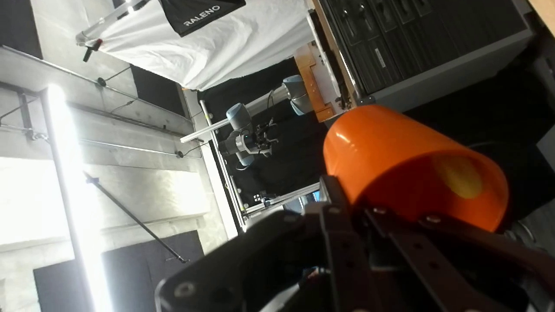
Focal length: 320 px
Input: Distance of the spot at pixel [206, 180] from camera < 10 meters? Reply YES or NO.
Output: YES
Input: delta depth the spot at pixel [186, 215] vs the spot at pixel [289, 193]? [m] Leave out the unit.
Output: 1.85
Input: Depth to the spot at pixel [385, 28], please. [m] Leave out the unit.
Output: 1.34
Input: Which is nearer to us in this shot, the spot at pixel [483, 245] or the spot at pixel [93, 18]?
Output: spot at pixel [483, 245]
